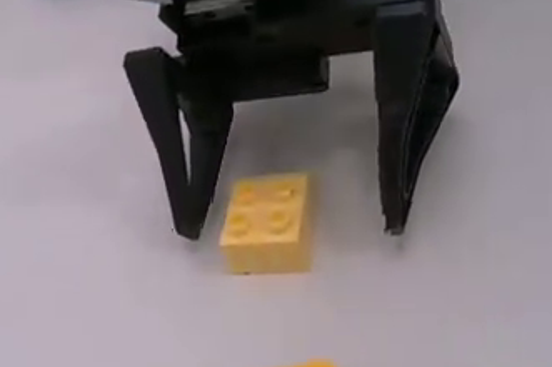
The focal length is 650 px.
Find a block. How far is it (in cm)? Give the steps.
Position in the image: (265, 239)
Edges: (265, 177), (265, 272)
Size in the image = 272 - 177 = 95 px
Actual size ≈ 3.9 cm
Distance = focal length × actual size / size in the image = 650 × 3.9 / 95 = 26.7 cm
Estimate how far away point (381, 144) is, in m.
0.233
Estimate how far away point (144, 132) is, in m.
0.356
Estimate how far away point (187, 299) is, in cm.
26.2
